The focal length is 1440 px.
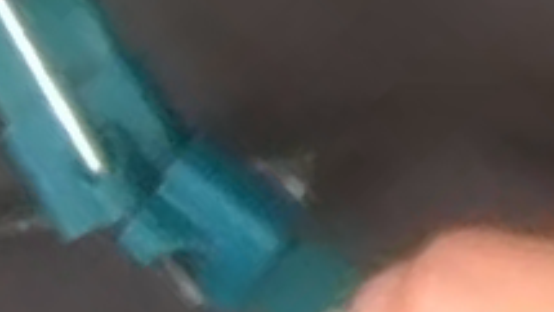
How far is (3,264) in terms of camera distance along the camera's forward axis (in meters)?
0.349

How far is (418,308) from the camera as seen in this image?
0.217 meters

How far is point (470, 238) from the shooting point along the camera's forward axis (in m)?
0.217

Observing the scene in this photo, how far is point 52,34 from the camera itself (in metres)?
0.266

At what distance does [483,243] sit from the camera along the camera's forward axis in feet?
0.709

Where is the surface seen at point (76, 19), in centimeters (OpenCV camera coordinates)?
(-3.7, -2.6, 26.7)

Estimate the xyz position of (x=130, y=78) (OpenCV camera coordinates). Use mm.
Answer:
(-27, -14, 266)

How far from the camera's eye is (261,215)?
10.06 inches

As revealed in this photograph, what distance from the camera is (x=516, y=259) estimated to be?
0.699 feet

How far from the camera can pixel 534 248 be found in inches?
8.40

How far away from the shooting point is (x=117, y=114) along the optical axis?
0.864 ft
